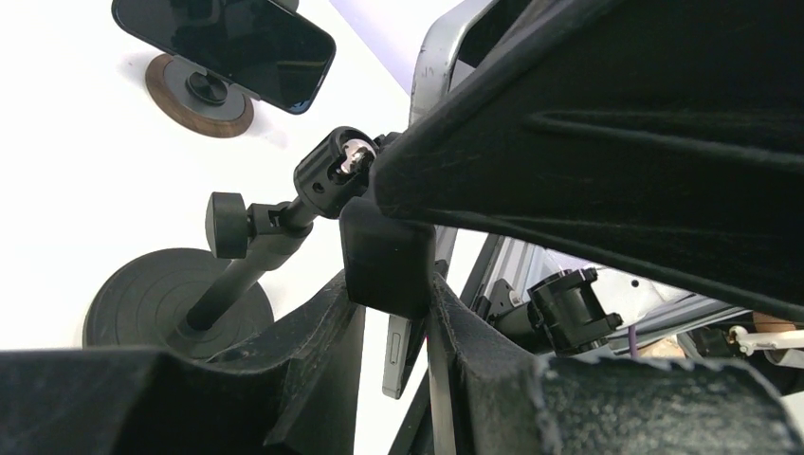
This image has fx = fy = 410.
- If an object at the centre and the low stand at (193, 97) were listed from right to left, would the low stand at (193, 97) be listed after or before the centre object?
- after
- From the point of view of a person staring straight into this camera, is the low stand at (193, 97) toward their left or right?
- right
- If the arm jogs its gripper a bit to the right in the camera image, does that move it toward or away from the black phone?
- away from
- If the gripper needs to retreat from the black phone, does it go left or right from the camera's viewpoint?
- right
